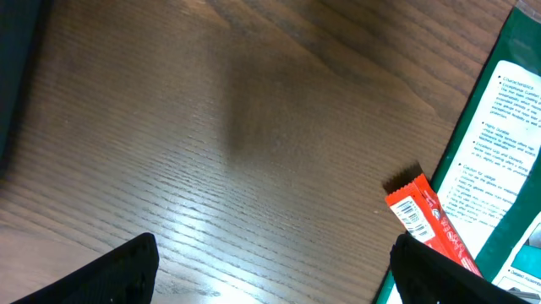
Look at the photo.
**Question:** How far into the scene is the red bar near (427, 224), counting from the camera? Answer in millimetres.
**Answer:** Roughly 189mm from the viewpoint.

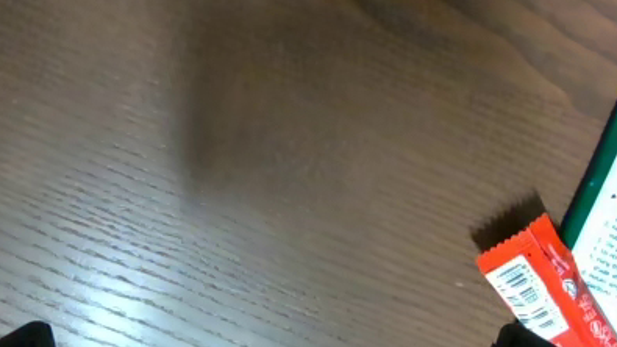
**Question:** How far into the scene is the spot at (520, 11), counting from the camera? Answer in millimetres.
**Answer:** Roughly 202mm from the viewpoint.

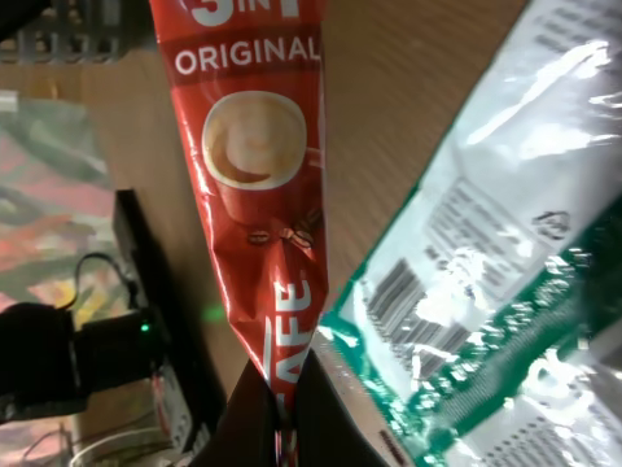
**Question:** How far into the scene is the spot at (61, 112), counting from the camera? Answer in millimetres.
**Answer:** Roughly 734mm from the viewpoint.

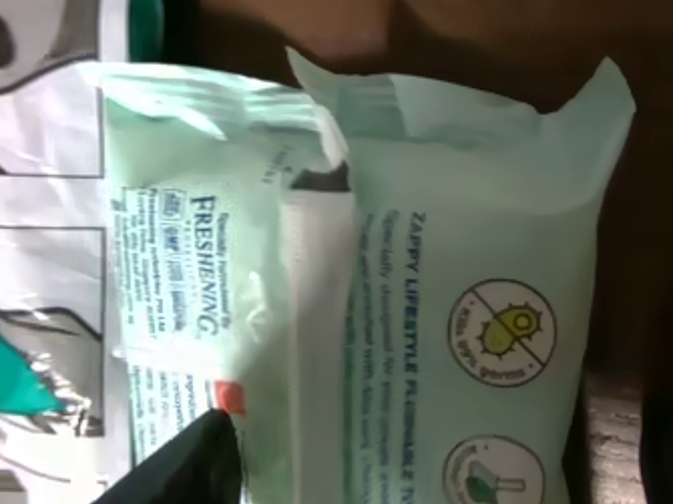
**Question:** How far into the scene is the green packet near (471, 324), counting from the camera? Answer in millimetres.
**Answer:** Roughly 83mm from the viewpoint.

